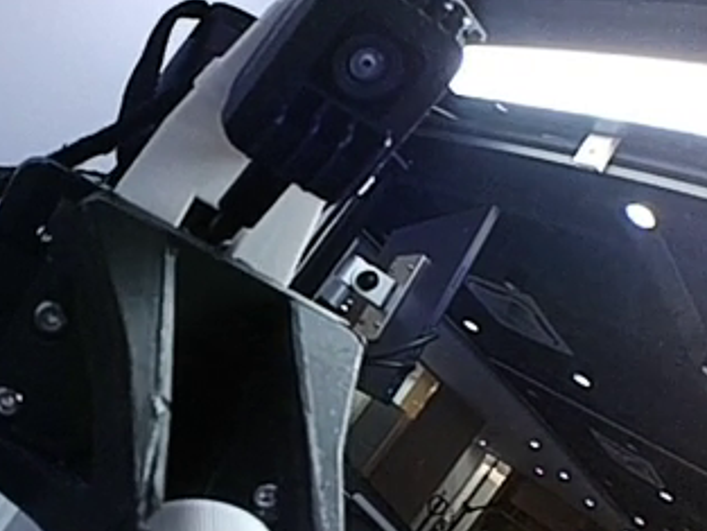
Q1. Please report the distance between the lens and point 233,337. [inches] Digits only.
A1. 7.0

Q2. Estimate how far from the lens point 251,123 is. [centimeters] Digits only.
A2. 16.3

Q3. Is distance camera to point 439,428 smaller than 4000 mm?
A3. No.

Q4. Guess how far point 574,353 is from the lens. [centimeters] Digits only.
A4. 532.6

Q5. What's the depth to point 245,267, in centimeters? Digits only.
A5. 18.0

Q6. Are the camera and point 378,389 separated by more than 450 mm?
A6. Yes.

